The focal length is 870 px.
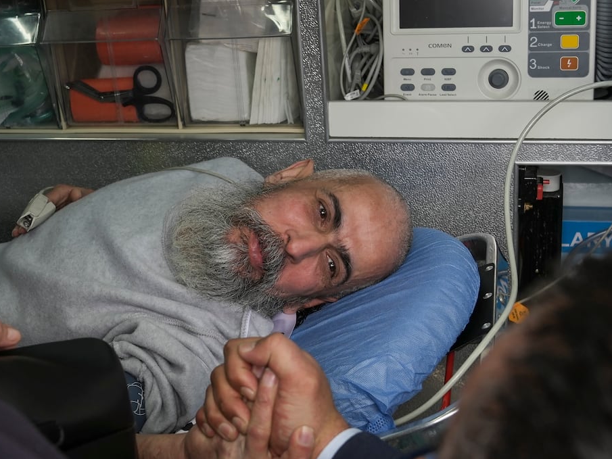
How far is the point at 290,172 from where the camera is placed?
198cm

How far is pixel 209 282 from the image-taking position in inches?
67.6

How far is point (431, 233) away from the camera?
1967mm

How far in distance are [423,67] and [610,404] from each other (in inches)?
61.1

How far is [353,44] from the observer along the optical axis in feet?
6.83

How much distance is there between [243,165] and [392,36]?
44cm

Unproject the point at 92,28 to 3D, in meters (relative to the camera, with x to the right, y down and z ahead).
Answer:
(-0.53, -0.50, 2.14)

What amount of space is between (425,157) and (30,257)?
898mm

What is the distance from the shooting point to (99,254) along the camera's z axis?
1730mm

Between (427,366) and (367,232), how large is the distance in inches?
12.9

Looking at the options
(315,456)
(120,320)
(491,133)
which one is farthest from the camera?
(491,133)

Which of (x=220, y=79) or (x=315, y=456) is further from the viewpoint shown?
(x=220, y=79)

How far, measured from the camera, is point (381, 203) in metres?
1.87

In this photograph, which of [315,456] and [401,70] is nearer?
[315,456]

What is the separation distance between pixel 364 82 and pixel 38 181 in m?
0.91

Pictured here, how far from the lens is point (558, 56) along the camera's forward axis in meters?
1.88

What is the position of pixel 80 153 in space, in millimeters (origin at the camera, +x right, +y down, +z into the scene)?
(-587, -198, 2220)

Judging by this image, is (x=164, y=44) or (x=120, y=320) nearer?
(x=120, y=320)

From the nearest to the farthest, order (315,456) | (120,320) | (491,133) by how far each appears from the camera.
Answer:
(315,456) → (120,320) → (491,133)

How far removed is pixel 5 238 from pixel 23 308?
0.77 m

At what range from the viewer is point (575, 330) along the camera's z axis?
499 mm

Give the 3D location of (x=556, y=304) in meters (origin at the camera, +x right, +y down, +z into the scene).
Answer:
(0.15, 0.05, 0.54)

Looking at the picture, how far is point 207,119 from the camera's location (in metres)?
2.16
